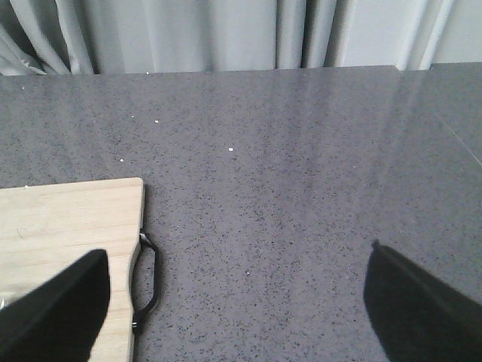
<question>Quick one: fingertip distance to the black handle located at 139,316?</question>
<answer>Close to 0.255 meters.</answer>
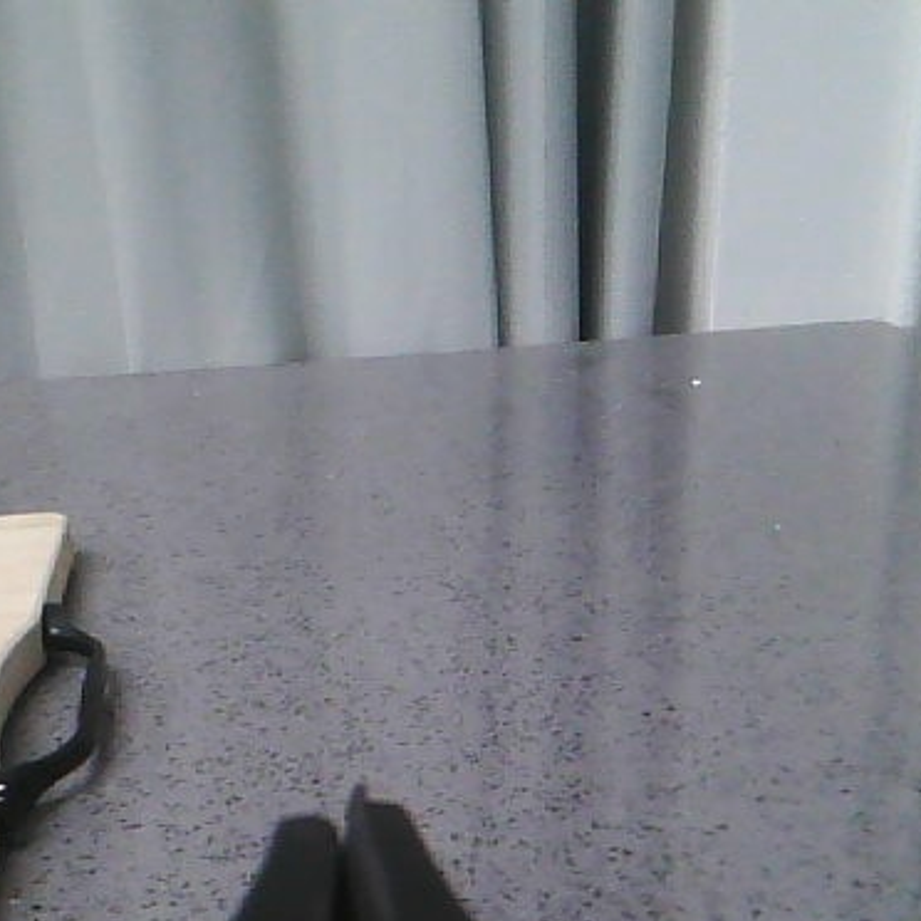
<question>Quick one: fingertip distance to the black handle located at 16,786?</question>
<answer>Close to 0.191 meters.</answer>
